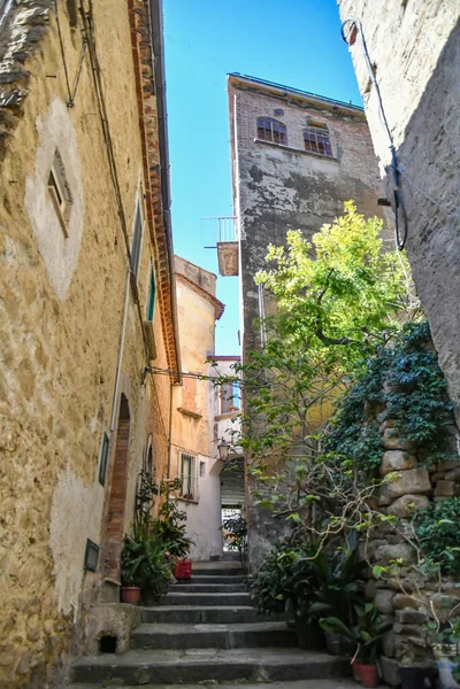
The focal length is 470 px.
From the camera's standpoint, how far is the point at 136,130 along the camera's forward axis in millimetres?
6695

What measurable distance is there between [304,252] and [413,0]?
5067 mm

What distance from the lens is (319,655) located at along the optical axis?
4461mm

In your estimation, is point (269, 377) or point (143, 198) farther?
point (269, 377)

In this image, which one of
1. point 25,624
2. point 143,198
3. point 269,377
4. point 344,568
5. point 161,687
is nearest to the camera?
point 25,624

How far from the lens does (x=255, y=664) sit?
4.06 meters

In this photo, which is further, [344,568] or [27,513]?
[344,568]

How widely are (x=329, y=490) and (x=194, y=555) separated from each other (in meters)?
9.48

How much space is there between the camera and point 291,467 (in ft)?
27.9

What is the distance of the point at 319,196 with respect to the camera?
1270cm

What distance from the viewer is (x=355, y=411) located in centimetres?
593

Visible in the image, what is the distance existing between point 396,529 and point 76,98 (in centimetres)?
459

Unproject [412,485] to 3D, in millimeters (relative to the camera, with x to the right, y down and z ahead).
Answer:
(1760, 1360, 4492)

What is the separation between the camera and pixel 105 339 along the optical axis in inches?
187

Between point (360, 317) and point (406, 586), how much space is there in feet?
16.4

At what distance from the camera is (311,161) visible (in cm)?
1340

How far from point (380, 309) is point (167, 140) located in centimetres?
453

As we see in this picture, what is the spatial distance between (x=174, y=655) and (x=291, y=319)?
219 inches

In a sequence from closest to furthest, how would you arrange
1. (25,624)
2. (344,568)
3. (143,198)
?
(25,624) < (344,568) < (143,198)

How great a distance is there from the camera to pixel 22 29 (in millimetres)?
2832

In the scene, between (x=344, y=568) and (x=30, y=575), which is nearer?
(x=30, y=575)

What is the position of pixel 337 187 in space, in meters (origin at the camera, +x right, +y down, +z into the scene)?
(3.03, -4.42, 13.12)

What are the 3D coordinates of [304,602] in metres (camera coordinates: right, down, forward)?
(0.75, 2.61, 4.70)
